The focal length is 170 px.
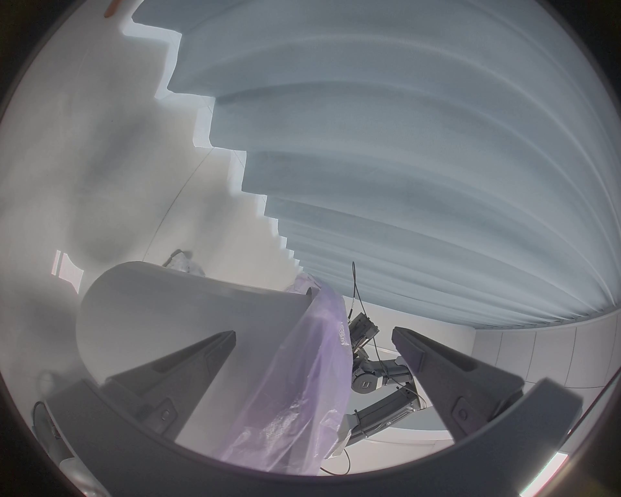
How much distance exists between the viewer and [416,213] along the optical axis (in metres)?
0.401

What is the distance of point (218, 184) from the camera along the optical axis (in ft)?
1.568

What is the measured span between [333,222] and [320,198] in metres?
0.188

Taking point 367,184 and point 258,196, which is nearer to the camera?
point 367,184

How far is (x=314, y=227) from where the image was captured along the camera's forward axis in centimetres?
68.0

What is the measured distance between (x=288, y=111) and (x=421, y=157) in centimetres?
26.4

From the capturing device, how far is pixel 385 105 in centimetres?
21.8

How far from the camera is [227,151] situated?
46.5cm

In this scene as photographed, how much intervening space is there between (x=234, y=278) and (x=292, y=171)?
504 mm

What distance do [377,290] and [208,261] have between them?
1279 millimetres

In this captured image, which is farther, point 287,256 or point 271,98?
point 287,256

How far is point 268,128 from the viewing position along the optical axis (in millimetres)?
293

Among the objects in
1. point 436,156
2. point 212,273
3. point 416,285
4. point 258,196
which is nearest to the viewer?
point 436,156

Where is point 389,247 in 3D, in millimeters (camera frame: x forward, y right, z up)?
(605, 299, 3)

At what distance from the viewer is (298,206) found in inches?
26.25

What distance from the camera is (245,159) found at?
20.24 inches

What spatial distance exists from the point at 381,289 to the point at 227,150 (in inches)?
52.83

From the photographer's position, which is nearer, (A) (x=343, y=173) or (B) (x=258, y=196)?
(A) (x=343, y=173)

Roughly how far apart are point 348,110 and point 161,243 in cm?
51.7

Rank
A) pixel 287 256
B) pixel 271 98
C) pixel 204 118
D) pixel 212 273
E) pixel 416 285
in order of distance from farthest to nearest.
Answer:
pixel 287 256
pixel 416 285
pixel 212 273
pixel 204 118
pixel 271 98

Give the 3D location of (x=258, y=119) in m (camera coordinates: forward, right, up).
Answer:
(0.290, -0.111, 0.274)

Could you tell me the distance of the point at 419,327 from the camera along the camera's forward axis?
192.2 cm

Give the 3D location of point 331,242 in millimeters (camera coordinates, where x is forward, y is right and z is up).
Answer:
(830, 100, 32)
